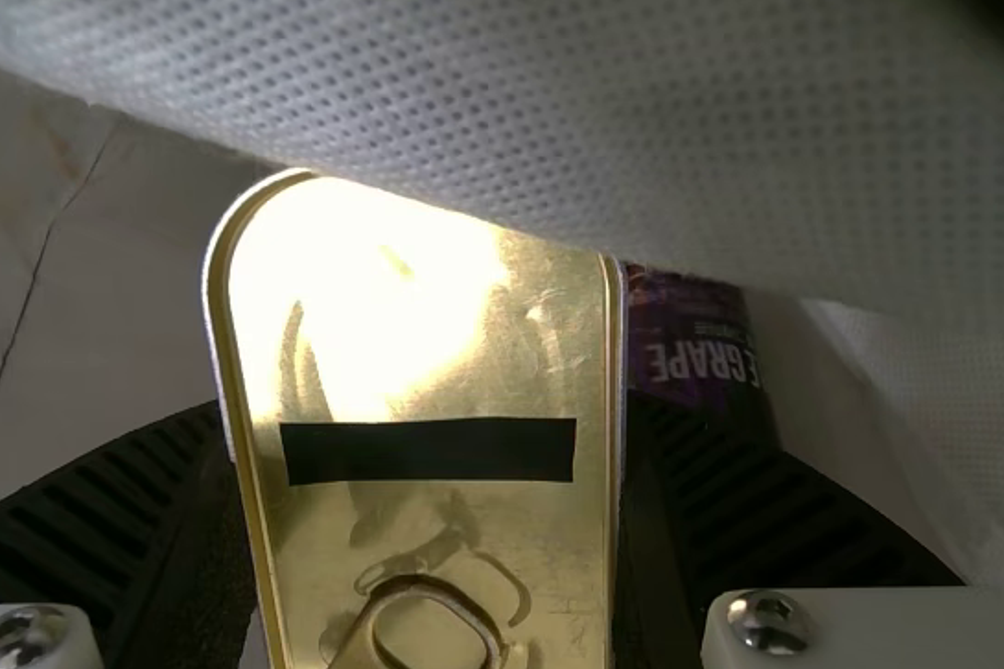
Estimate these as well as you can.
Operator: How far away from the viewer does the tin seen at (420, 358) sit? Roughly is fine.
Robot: 4in
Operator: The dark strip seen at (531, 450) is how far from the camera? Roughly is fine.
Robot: 4in
